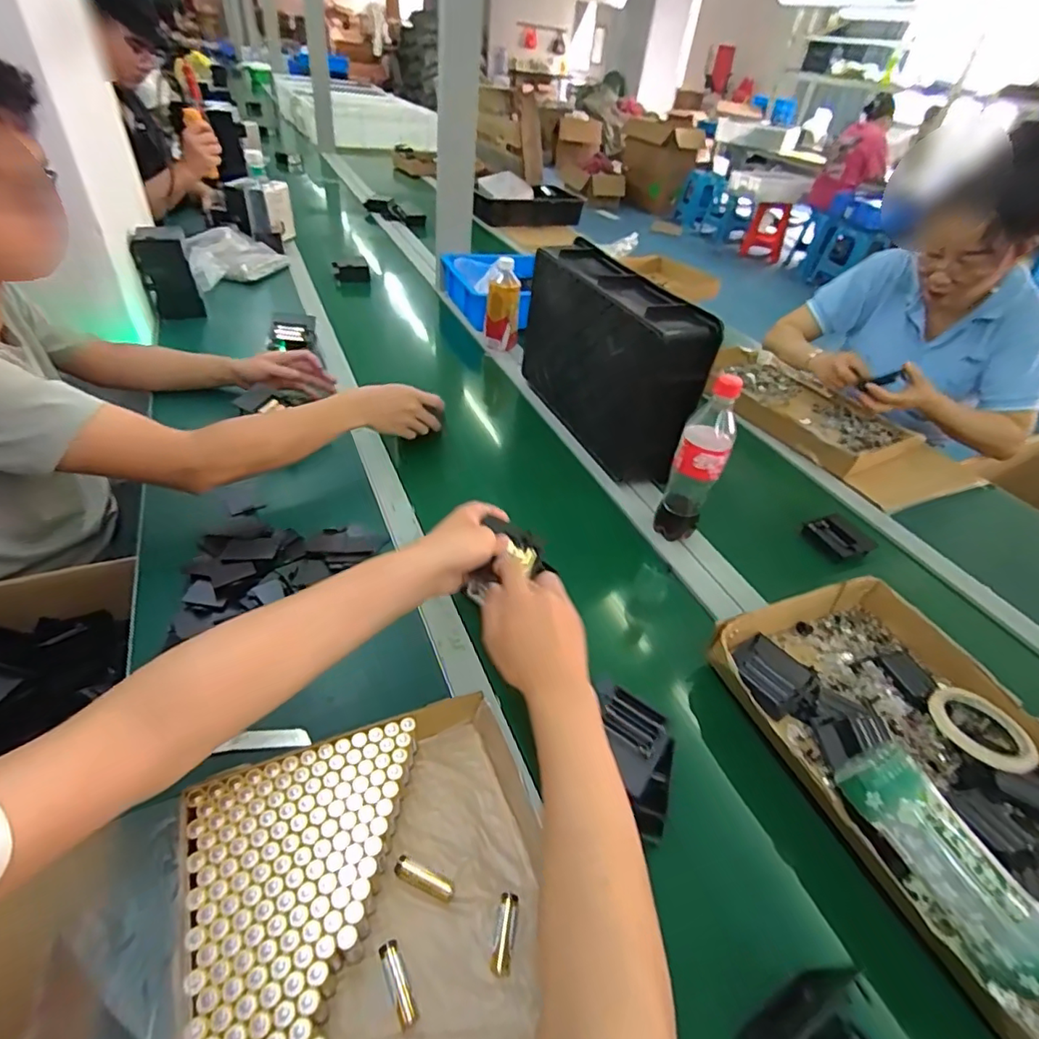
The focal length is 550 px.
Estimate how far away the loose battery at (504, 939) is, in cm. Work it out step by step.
Edges: (511, 892), (498, 976)
Actual span ~ 6.3 cm
Span in pixels = sqrt((511 - 498)**2 + (976 - 892)**2) = 85 px
Depth = focal length * actual span / span in pixels = 550 * 6.3 / 85 = 40.8 cm
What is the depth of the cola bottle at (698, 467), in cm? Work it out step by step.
Edges: (730, 373), (673, 541)
Actual span ~ 23.1 cm
Span in pixels = sqrt((730 - 673)**2 + (541 - 373)**2) = 177 px
Depth = focal length * actual span / span in pixels = 550 * 23.1 / 177 = 71.8 cm
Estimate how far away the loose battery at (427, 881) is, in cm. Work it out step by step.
Edges: (395, 863), (453, 895)
Actual span ~ 5.3 cm
Span in pixels = sqrt((453 - 395)**2 + (895 - 863)**2) = 66 px
Depth = focal length * actual span / span in pixels = 550 * 5.3 / 66 = 44.2 cm
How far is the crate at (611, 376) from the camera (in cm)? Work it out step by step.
Edges: (531, 294), (703, 395)
Actual span ~ 32.9 cm
Span in pixels = sqrt((703 - 531)**2 + (395 - 294)**2) = 199 px
Depth = focal length * actual span / span in pixels = 550 * 32.9 / 199 = 90.9 cm
